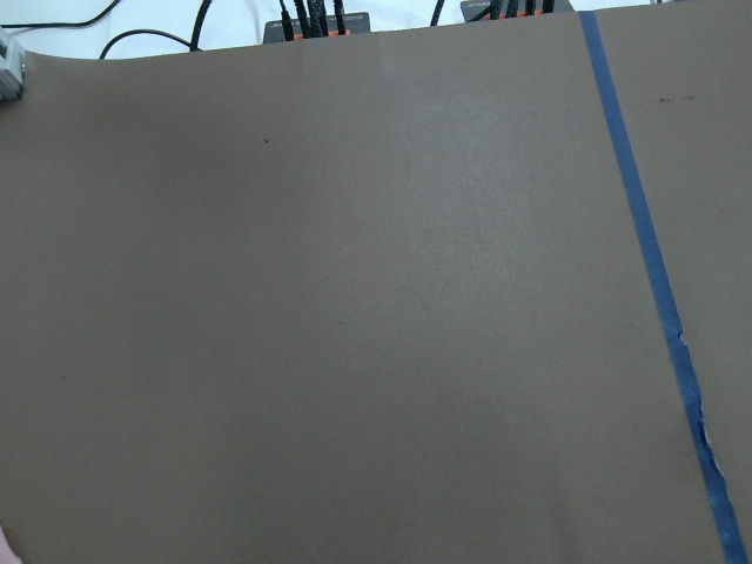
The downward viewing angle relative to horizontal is 69 degrees.
